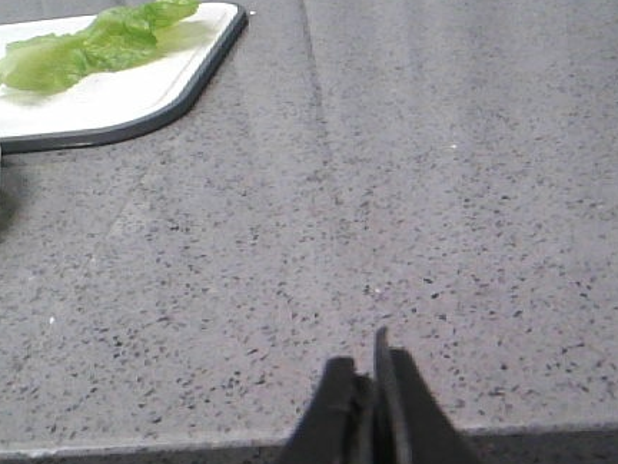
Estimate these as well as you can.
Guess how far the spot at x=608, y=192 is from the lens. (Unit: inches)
10.6
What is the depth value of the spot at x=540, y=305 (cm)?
22.1
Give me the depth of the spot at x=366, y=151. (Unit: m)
0.331
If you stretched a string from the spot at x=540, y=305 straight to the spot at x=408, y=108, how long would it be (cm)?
17.0
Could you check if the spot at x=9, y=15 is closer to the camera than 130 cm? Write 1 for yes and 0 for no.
1
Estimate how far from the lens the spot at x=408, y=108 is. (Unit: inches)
14.4
